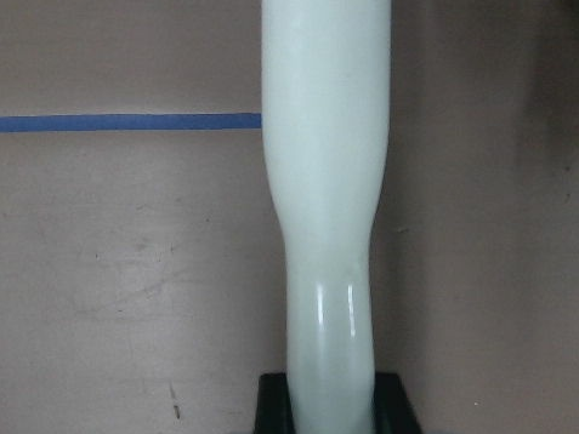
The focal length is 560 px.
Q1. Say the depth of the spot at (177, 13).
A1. 35.4 cm

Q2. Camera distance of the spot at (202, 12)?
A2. 35.5 cm

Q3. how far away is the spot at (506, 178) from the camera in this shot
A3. 37.3 cm

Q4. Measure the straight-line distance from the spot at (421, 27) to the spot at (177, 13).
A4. 15.6 cm

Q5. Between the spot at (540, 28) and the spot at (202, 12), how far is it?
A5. 21.9 cm

